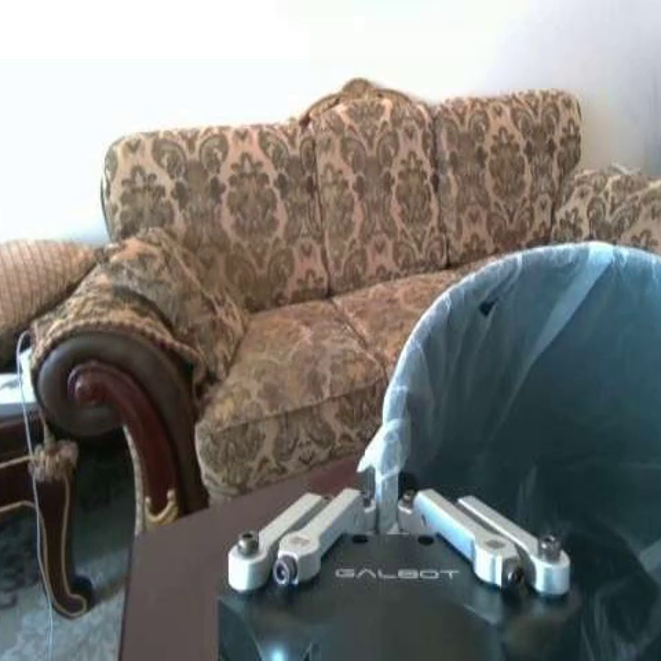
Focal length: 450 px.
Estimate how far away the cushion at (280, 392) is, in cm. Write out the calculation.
Actual size ≈ 50.8 cm
Opposite edges: (198, 421), (375, 359)
Size in the image = sqrt((375 - 198)^2 + (421 - 359)^2) = 188 px
Distance from the camera = focal length * actual size / size in the image = 450 * 50.8 / 188 = 121.6 cm
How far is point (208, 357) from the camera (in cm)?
125.4
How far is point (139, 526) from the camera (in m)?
1.193
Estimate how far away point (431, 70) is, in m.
2.147
